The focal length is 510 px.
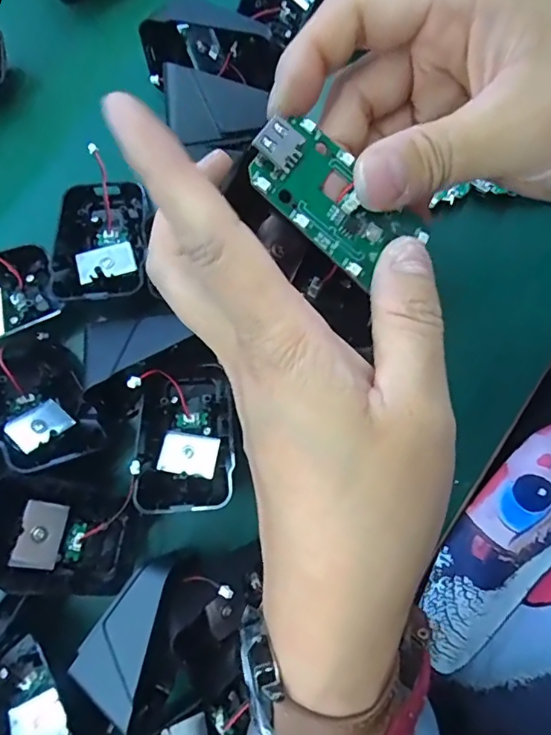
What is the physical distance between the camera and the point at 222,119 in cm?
25.1

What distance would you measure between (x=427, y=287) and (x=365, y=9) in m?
0.083

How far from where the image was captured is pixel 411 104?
0.168 meters

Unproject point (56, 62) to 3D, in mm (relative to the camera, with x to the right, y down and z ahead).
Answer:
(-135, -191, 314)

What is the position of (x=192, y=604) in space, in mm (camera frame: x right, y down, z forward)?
(-34, 100, 227)

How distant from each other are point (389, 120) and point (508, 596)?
187 mm

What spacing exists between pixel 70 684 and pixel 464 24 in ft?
0.950

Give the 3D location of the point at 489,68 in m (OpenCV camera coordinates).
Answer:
(0.063, -0.088, 0.141)

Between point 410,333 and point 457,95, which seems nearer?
point 410,333

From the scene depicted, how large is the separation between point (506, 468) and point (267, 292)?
0.200 meters

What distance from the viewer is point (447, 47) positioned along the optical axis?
0.482ft

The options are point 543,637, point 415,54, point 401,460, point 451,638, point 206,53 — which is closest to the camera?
point 401,460

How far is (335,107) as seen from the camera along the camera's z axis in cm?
16.0

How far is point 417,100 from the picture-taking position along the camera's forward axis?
166 mm

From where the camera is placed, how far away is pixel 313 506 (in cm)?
13.4

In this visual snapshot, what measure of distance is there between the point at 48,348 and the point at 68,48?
0.639 ft

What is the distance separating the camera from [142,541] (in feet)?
0.857

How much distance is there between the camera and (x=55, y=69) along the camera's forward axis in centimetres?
31.4

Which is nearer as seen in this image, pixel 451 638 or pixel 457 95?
pixel 457 95

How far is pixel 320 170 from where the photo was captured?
155 mm

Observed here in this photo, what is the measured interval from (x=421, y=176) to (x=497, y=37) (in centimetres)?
4.3

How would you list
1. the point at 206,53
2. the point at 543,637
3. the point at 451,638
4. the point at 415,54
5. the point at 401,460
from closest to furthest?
the point at 401,460, the point at 415,54, the point at 543,637, the point at 451,638, the point at 206,53
